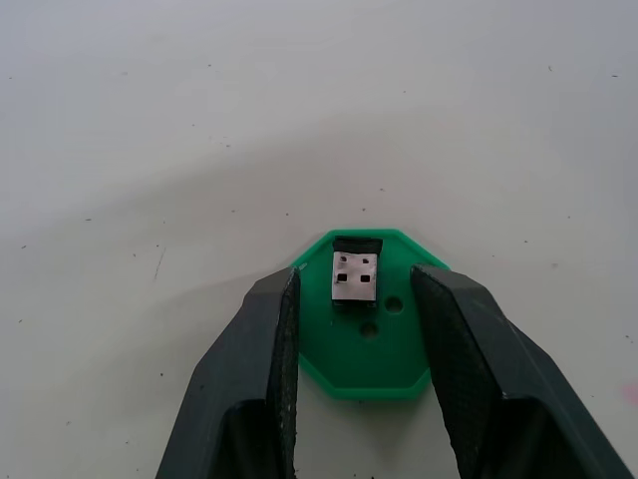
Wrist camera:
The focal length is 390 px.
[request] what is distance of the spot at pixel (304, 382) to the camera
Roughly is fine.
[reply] Depth: 4 inches.
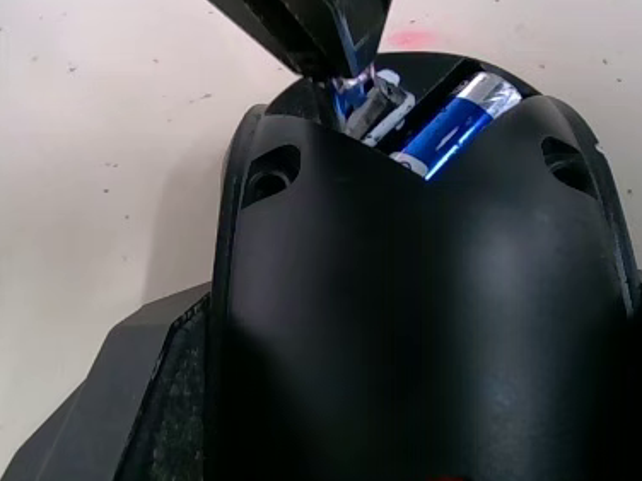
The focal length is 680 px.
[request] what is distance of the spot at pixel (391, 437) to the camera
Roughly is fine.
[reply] Depth: 3 inches.
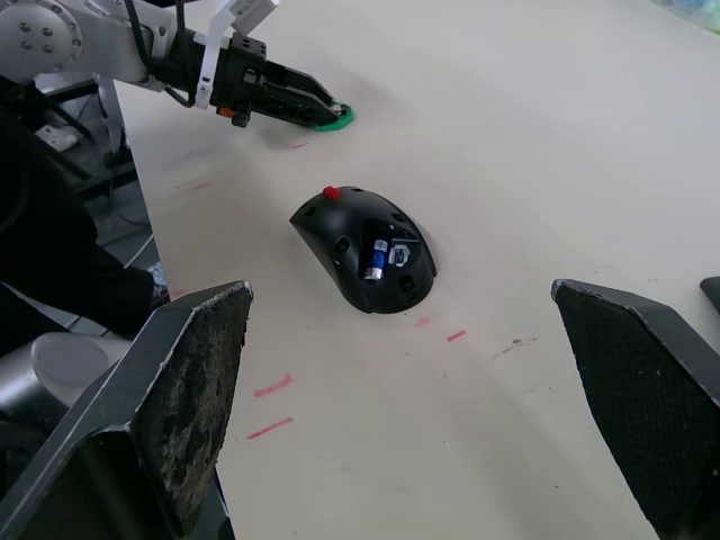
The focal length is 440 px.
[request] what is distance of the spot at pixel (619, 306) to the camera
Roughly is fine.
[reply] Depth: 3 inches.
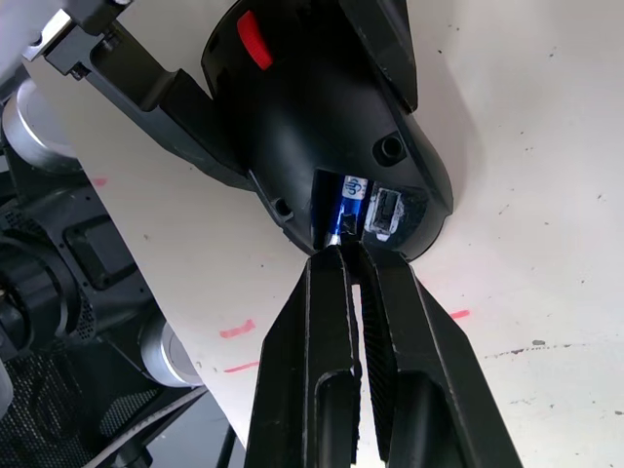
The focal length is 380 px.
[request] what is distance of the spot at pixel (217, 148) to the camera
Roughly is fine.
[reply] Depth: 5 inches.
